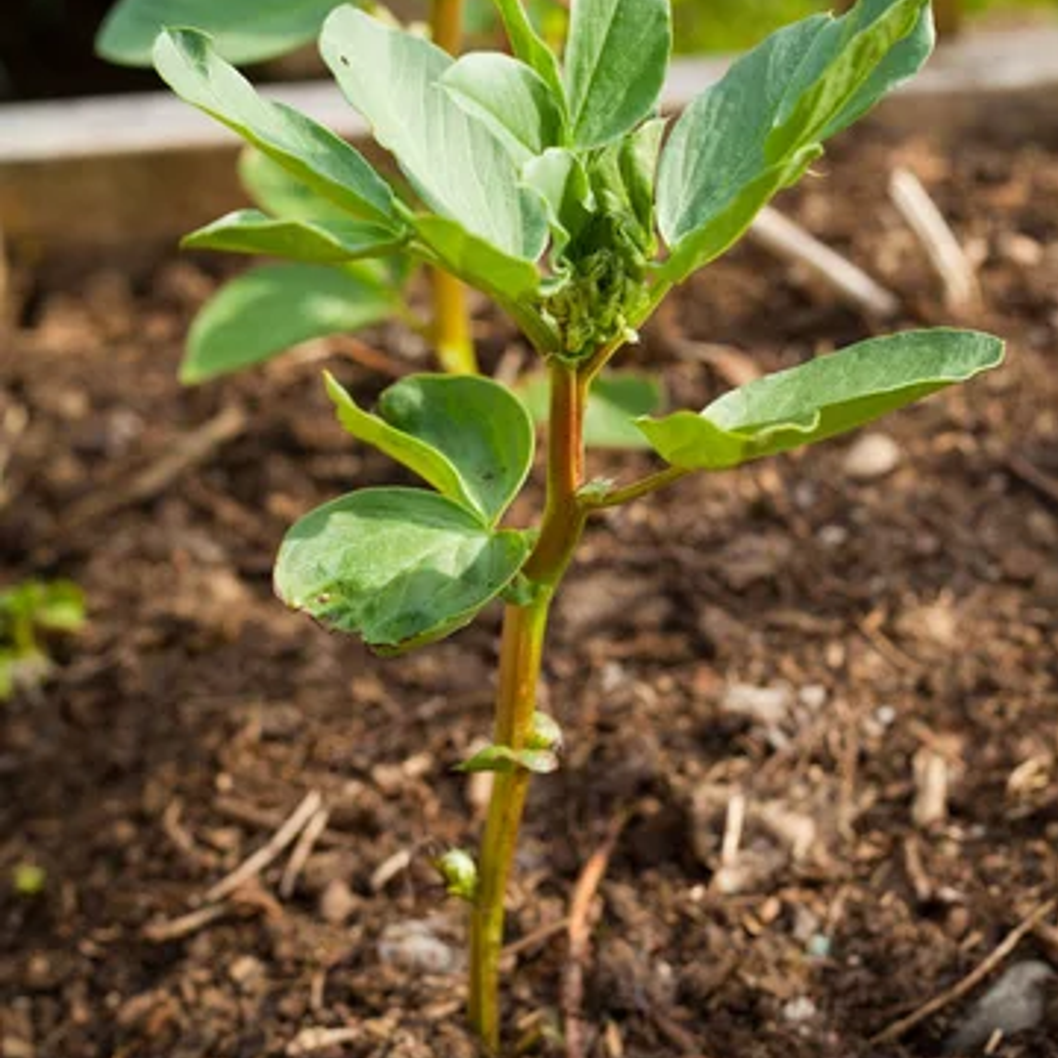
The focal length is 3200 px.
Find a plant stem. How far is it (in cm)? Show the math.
Location: (524, 686)
Edges: (483, 1044), (571, 368)
Apparent size = √((571 − 483)² + (1044 − 368)²) = 682 px
Real size ≈ 11.3 cm
Depth = focal length × real size ÷ apparent size = 3200 × 11.3 ÷ 682 = 53.0 cm
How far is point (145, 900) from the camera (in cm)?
63.4
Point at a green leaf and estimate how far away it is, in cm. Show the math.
Location: (821, 398)
Edges: (656, 451), (1000, 342)
Apparent size = √((1000 − 656)² + (451 − 342)²) = 361 px
Real size ≈ 5.4 cm
Depth = focal length × real size ÷ apparent size = 3200 × 5.4 ÷ 361 = 47.9 cm
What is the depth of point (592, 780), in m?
0.642
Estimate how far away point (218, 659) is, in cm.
69.2
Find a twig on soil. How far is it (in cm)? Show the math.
Location: (968, 980)
Edges: (874, 1041), (1056, 903)
Apparent size = √((1056 − 874)² + (1041 − 903)²) = 228 px
Real size ≈ 4.2 cm
Depth = focal length × real size ÷ apparent size = 3200 × 4.2 ÷ 228 = 58.9 cm
